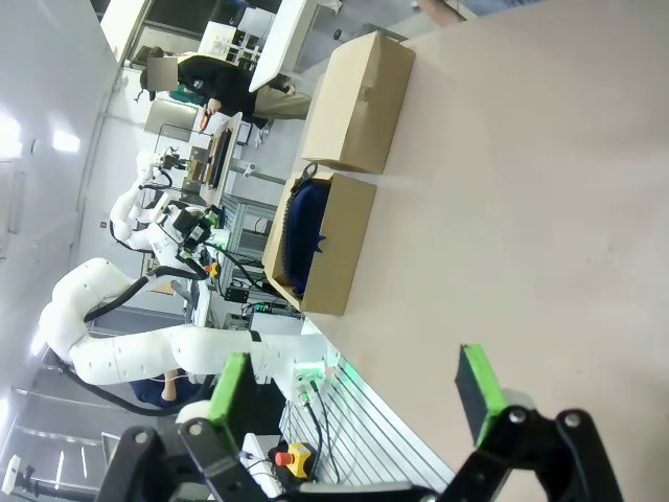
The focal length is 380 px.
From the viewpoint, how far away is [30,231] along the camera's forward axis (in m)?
2.71

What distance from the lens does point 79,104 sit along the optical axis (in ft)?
10.52

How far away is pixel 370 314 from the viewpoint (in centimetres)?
59.1

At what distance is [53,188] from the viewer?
3113 mm

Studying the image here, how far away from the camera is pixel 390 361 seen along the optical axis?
52.7cm

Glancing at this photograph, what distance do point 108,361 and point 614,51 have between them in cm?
100.5

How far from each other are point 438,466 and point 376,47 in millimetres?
729

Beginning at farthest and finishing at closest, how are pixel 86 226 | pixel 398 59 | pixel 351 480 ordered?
pixel 86 226 > pixel 351 480 > pixel 398 59

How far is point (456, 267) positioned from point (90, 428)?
12.040ft

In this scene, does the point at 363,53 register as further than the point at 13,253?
No

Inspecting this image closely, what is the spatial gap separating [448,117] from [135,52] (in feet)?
16.93

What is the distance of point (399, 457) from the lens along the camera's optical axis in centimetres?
66.3

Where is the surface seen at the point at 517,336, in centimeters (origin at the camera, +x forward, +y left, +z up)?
(35.1, -18.7, -8.0)

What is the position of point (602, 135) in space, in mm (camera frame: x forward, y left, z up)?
(289, -259, 119)

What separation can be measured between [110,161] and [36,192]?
1.88m

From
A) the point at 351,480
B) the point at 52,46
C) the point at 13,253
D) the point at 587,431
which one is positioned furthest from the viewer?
the point at 13,253

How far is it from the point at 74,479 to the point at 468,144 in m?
3.47

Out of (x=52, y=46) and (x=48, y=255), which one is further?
(x=48, y=255)

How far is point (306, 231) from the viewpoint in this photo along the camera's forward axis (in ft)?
2.26

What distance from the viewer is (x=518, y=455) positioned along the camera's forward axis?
8.9 centimetres

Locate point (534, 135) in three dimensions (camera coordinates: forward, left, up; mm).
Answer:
(366, -222, 137)

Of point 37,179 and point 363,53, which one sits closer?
point 363,53

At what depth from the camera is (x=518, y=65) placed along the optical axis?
39.0cm
